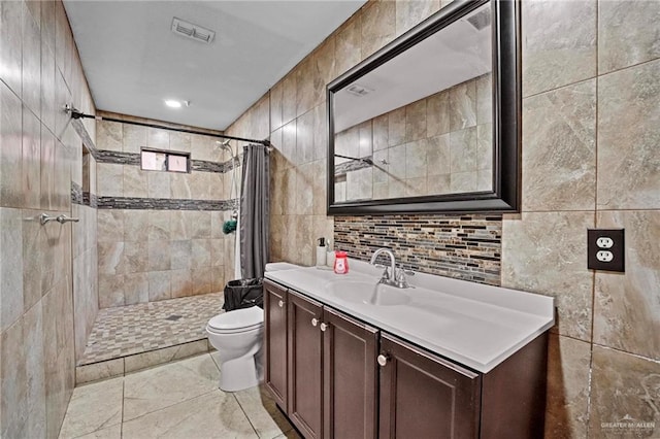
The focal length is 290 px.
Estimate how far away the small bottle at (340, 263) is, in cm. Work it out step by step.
Endpoints: (341, 250), (341, 274)
Physical span ≈ 14.7 cm
Span in pixels = 274 - 250 = 24 px
Distance from the camera = focal length · physical span / span in pixels = 290 · 14.7 / 24 = 177.6 cm
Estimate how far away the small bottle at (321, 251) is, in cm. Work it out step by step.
Endpoints: (321, 237), (321, 266)
Physical span ≈ 21.0 cm
Span in pixels = 266 - 237 = 29 px
Distance from the camera = focal length · physical span / span in pixels = 290 · 21.0 / 29 = 210.0 cm
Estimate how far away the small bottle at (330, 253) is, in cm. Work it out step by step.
Endpoints: (331, 241), (330, 268)
Physical span ≈ 18.8 cm
Span in pixels = √((331 - 330)² + (268 - 241)²) = 27 px
Distance from the camera = focal length · physical span / span in pixels = 290 · 18.8 / 27 = 201.9 cm
